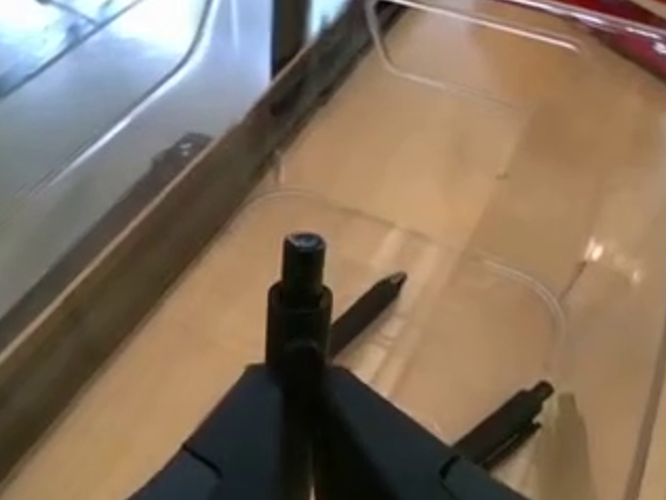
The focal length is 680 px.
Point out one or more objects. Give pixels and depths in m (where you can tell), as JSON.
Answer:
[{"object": "thin black pen", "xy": [298, 353], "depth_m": 0.101}, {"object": "clear bin", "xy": [483, 171]}]

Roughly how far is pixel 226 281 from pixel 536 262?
0.438 ft

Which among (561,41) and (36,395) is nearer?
(36,395)

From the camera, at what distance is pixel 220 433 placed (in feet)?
0.25

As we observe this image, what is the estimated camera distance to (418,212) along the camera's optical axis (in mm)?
324

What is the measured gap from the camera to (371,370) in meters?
0.26

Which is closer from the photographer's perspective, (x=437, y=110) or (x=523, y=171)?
(x=523, y=171)

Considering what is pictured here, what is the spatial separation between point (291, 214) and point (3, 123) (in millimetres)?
1709

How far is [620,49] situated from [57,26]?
6.768ft

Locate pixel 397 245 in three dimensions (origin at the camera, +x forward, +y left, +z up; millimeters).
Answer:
(307, -27, 2)

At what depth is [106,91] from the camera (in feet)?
6.21

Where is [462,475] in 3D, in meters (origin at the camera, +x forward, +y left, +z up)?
(0.069, -0.013, -0.022)

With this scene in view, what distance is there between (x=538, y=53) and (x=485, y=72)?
42 millimetres

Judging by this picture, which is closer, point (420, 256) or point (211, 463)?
point (211, 463)

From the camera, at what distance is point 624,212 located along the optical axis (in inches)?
13.23

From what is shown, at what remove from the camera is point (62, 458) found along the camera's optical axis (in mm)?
220

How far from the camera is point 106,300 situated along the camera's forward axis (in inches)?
9.81

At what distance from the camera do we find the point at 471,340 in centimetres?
27.5
